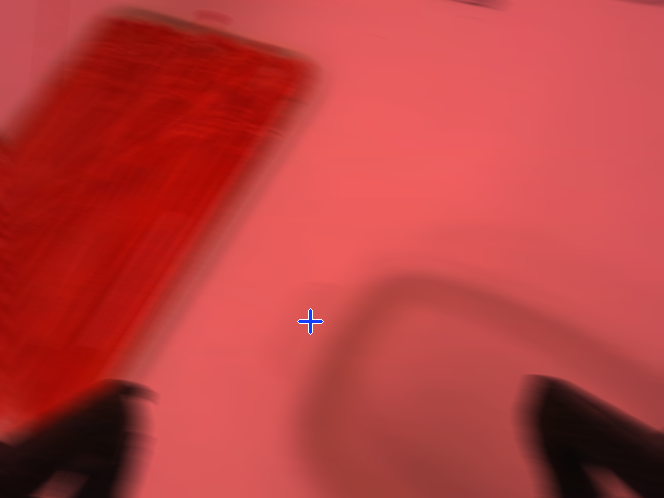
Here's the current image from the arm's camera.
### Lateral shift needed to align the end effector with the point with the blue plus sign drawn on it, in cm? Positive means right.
-1.4

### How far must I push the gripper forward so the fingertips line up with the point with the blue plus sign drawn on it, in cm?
12.2

